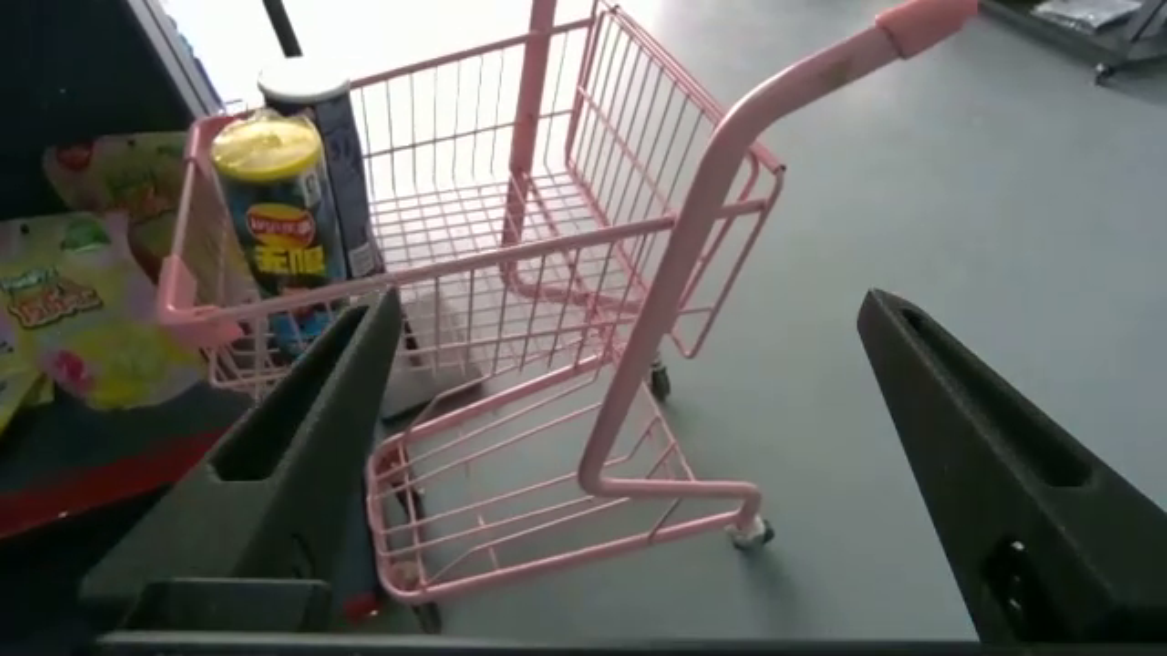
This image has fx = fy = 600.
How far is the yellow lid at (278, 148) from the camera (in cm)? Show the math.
Real size ~ 6.7 cm
Edges: (212, 148), (321, 148)
Apparent size = 321 - 212 = 109 px
Depth = focal length * real size / apparent size = 600 * 6.7 / 109 = 36.9 cm
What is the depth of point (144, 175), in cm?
63.2
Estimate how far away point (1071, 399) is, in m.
1.27
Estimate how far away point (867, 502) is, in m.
1.11
